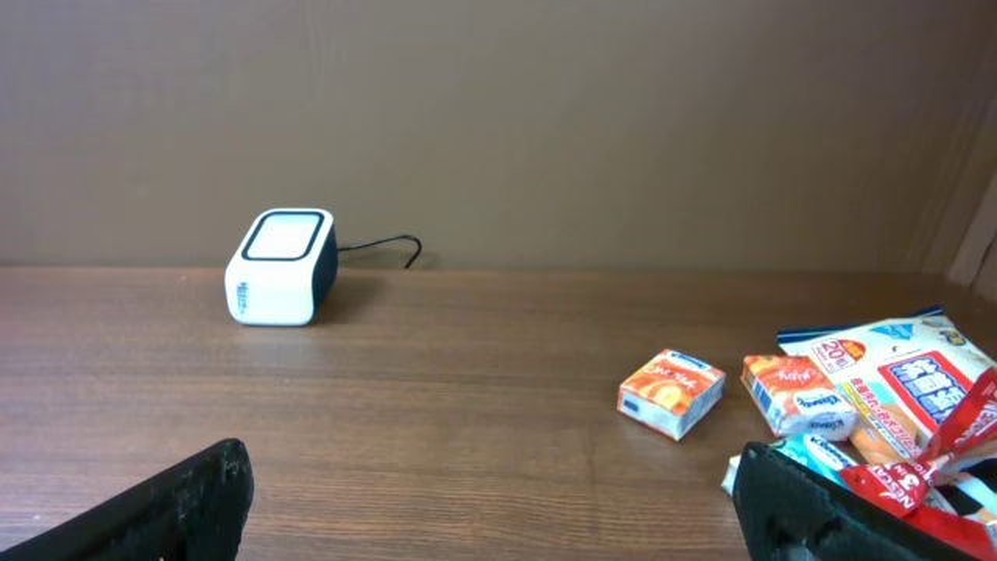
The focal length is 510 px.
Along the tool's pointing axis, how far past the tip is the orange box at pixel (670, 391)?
Approximately 23.0cm.
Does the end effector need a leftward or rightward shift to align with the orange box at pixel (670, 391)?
Right.
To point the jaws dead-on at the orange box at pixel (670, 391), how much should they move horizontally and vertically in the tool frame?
12.7cm right, 15.6cm down.
